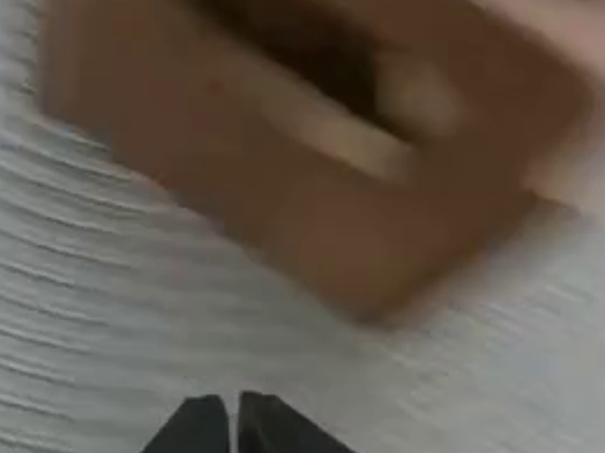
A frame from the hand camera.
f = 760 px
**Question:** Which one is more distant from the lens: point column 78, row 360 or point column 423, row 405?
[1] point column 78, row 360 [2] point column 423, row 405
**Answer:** [2]

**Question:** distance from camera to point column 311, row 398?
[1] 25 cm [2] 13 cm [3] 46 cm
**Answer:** [2]

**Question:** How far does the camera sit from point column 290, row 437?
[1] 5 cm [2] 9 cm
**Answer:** [2]

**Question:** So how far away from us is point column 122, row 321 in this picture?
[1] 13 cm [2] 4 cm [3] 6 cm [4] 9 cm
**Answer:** [1]

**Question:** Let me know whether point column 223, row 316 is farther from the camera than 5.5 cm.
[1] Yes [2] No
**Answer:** [1]

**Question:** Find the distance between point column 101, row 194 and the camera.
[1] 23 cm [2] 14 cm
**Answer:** [2]

